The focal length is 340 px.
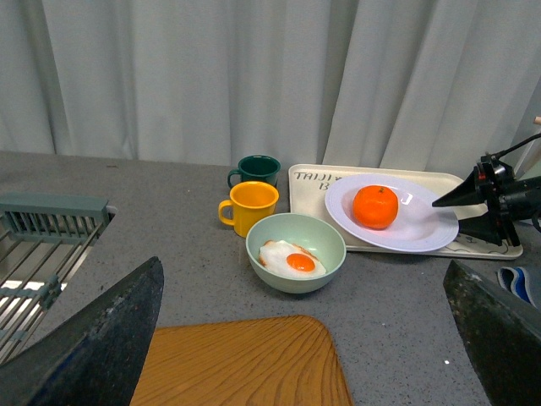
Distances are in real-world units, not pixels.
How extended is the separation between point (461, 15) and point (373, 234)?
1.298 ft

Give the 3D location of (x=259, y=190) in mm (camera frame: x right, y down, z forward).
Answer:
(-16, -28, 554)

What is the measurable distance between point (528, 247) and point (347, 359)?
420 mm

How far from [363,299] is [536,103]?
54.8 cm

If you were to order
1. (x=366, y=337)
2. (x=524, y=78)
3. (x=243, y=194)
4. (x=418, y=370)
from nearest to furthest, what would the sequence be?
1. (x=418, y=370)
2. (x=366, y=337)
3. (x=243, y=194)
4. (x=524, y=78)

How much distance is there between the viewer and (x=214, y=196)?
643 millimetres

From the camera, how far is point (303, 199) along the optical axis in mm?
649

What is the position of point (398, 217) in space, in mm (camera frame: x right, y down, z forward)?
(233, 18, 611)

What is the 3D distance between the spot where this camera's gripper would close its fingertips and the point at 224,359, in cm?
29.3

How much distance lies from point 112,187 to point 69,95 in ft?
0.669

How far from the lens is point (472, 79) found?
2.042 feet

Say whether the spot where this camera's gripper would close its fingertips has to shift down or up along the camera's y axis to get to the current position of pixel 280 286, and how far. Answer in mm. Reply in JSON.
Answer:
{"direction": "down", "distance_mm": 79}

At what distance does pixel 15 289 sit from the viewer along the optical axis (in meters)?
0.490

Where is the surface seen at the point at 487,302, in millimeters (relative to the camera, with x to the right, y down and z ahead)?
(53, 23, 81)

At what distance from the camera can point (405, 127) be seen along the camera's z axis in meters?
0.672

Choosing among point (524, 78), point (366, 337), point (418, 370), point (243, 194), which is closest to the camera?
point (418, 370)

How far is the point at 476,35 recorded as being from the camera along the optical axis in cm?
58.3

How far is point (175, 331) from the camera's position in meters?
0.380

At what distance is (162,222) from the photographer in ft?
1.858

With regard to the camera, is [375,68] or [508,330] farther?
[375,68]

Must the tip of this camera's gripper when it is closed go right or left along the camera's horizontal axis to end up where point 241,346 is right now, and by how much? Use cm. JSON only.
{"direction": "left", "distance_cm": 4.1}

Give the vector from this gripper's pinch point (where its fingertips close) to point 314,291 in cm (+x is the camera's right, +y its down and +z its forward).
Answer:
(4.9, 9.4, 35.5)

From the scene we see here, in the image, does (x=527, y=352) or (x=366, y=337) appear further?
(x=366, y=337)

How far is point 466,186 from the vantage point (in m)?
0.514

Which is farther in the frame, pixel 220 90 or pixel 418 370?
pixel 220 90

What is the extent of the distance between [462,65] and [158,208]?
613mm

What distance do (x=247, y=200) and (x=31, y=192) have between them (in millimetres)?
421
